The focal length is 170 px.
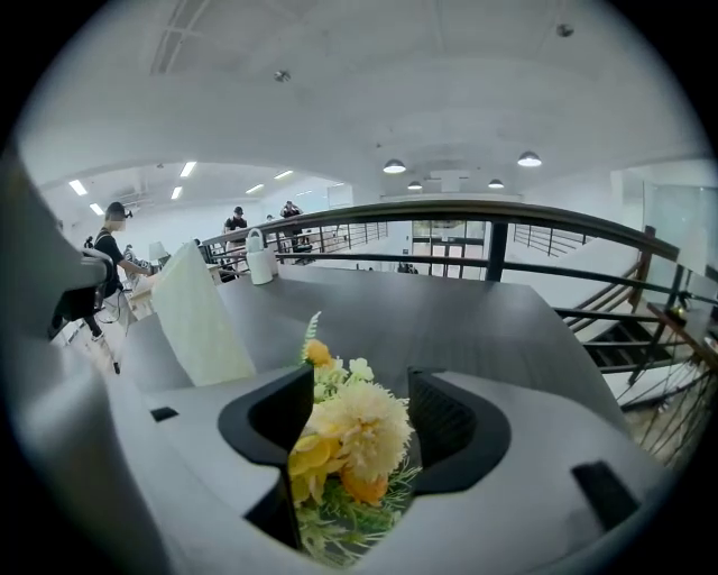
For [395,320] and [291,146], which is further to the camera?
[291,146]

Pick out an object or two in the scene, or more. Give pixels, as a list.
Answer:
- flowers (349, 431)

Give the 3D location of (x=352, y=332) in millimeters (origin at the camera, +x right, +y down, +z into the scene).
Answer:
(-15, 97, 325)

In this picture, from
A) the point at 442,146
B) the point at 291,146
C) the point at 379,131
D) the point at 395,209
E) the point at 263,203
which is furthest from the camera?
the point at 263,203

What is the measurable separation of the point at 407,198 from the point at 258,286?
22.385ft

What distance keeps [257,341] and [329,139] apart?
14.824 feet

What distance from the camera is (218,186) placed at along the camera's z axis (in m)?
4.39

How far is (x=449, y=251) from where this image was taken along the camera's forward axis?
265.72 inches

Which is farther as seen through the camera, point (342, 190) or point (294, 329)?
point (342, 190)

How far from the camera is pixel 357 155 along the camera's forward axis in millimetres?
4142

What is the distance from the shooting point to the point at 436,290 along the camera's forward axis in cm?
48.1

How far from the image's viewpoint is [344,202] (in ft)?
16.48

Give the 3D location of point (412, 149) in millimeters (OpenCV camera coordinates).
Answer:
(1513, -3924, 4092)

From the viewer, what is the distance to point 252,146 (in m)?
2.07

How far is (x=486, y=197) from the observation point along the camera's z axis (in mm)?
4761

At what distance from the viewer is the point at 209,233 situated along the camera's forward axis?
4.79 meters

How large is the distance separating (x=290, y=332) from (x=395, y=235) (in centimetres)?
716.6

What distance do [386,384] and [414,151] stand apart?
5.87 meters
